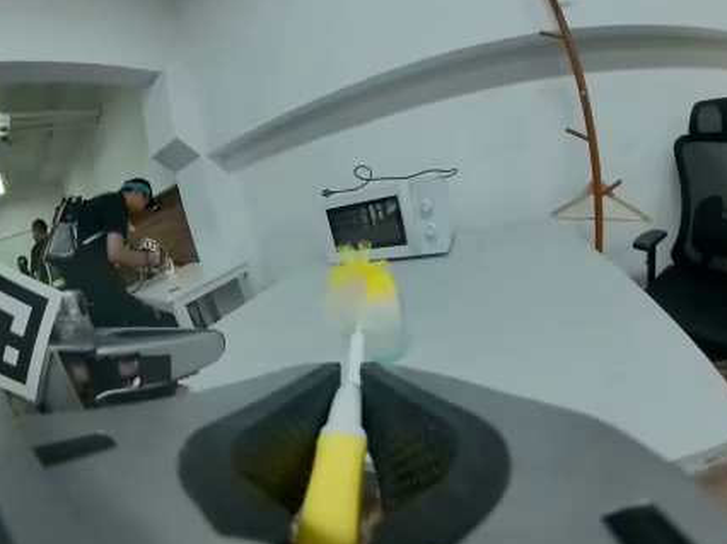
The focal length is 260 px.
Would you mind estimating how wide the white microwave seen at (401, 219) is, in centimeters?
about 24.3 cm

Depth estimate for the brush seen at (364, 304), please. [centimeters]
about 16.9 cm

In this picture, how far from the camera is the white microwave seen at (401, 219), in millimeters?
about 773 mm

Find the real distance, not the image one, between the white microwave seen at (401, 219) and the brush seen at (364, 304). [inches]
about 24.8 in

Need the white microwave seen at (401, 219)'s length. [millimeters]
about 403 mm

